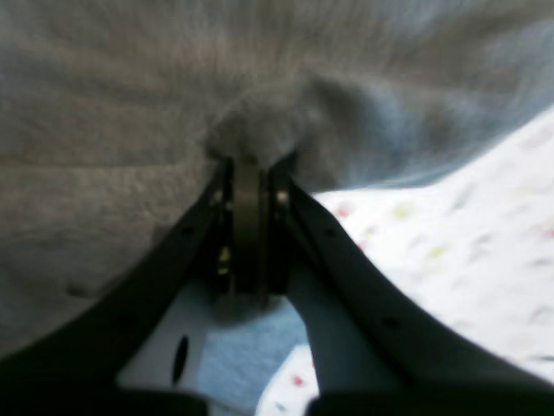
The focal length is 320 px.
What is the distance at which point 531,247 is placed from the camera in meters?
0.175

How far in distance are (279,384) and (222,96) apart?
0.162m

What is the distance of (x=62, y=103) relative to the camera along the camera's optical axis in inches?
4.52

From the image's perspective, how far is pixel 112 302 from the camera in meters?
0.059

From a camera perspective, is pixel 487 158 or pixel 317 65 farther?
pixel 487 158

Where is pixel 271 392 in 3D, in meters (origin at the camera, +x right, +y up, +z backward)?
(-0.004, -0.111, -0.190)

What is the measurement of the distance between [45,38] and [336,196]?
128mm

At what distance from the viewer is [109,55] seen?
0.110 meters

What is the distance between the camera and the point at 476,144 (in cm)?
13.5

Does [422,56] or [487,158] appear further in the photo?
[487,158]

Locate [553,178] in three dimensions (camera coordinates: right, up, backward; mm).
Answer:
(134, 14, -161)

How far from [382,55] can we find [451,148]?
46mm

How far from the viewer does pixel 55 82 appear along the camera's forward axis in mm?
112

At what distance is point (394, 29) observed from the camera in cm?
11.8

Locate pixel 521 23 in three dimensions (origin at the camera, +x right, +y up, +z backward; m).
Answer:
(0.089, 0.067, -0.120)

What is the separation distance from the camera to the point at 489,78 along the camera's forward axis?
0.409 ft

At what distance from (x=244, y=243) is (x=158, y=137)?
61mm

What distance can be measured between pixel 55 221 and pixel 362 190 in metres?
0.135

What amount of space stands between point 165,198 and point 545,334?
238mm

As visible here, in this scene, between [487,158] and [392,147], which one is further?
[487,158]

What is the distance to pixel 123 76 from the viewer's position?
0.113 meters
